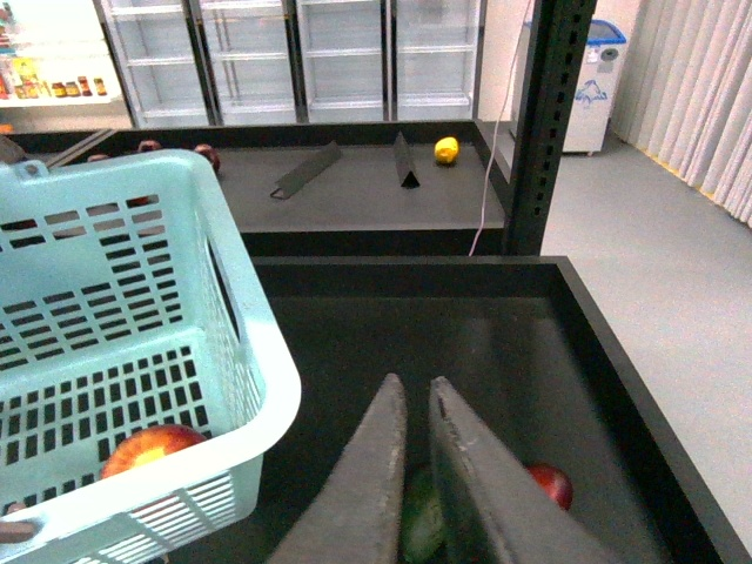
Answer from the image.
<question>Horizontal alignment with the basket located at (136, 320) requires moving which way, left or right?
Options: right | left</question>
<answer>left</answer>
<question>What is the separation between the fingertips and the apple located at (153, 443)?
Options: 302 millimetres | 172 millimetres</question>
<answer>302 millimetres</answer>
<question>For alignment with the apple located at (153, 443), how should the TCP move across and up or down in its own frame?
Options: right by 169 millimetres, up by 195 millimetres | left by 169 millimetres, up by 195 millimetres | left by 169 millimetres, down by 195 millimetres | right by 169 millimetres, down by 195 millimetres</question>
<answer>left by 169 millimetres, down by 195 millimetres</answer>
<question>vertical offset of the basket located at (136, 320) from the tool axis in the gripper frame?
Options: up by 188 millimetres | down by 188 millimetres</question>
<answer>down by 188 millimetres</answer>
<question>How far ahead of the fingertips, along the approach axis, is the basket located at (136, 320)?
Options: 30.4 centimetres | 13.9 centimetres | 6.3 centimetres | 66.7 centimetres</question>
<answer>30.4 centimetres</answer>
